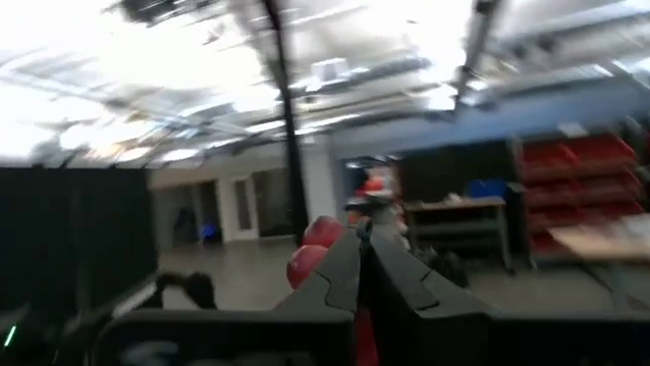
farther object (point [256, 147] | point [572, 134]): Point [256, 147].
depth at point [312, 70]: 14 ft.
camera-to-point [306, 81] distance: 15 ft.
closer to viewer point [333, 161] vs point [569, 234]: Point [569, 234].
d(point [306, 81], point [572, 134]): 11 ft.
